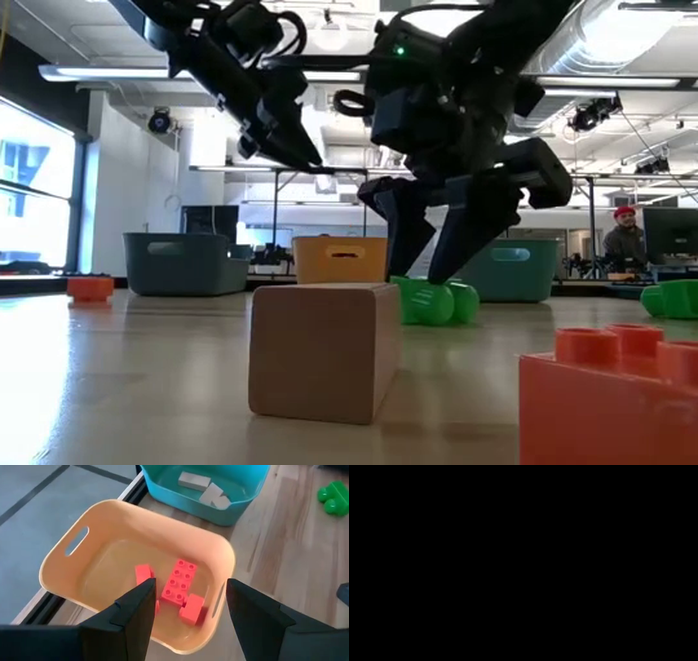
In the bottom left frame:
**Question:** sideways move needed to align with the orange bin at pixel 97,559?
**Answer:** left by 13.2 centimetres

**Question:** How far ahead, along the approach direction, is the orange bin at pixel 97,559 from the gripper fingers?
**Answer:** 18.2 centimetres

